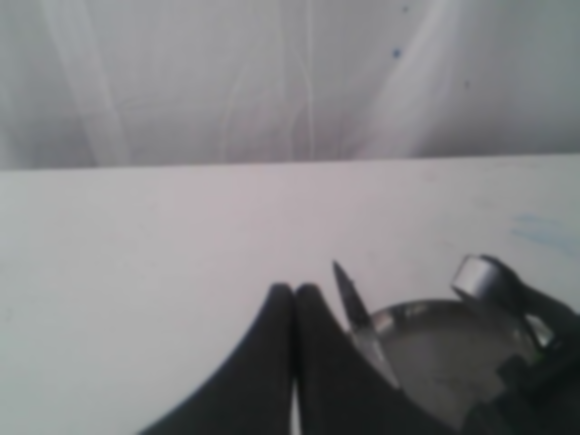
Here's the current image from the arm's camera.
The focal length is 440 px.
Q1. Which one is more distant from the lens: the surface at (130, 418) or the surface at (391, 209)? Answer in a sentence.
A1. The surface at (391, 209) is further away.

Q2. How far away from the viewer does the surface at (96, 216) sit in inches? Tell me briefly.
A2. Estimated at 24.1 in.

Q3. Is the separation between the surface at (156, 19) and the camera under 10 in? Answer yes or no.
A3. No.

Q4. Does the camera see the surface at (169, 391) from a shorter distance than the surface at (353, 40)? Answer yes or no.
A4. Yes.

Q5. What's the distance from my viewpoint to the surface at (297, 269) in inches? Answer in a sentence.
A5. The camera is 20.2 in from the surface at (297, 269).

